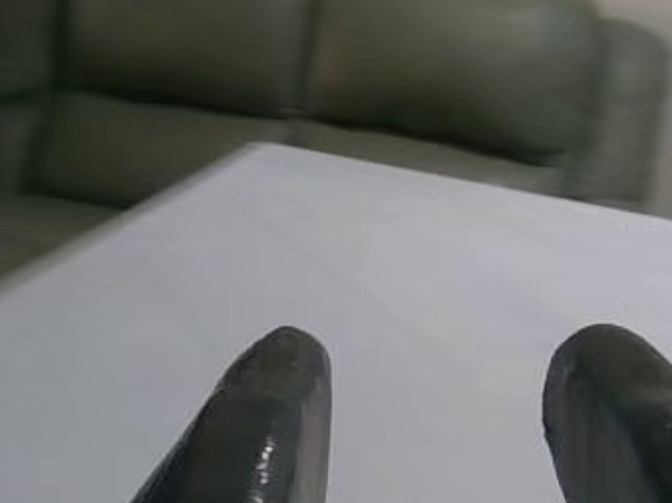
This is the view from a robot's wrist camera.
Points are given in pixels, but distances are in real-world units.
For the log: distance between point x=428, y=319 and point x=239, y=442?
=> 371 mm
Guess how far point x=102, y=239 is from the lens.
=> 483 mm
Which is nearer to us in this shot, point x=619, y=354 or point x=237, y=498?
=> Point x=237, y=498
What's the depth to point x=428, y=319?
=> 435 mm
